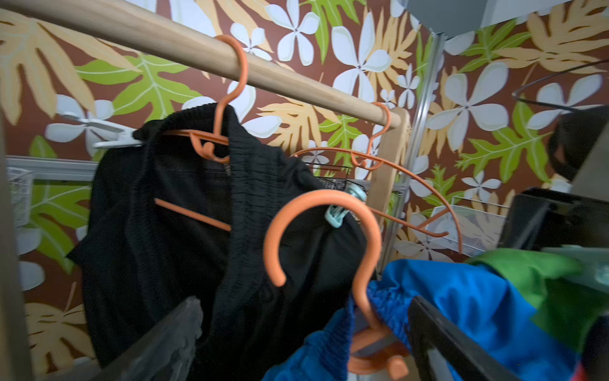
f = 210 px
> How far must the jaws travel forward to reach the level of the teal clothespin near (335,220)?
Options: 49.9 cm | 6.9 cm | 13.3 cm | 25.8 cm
6.9 cm
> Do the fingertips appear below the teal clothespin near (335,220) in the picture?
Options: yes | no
yes
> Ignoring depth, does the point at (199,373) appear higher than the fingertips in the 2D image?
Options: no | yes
no
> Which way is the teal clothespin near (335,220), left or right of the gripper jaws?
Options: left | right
right
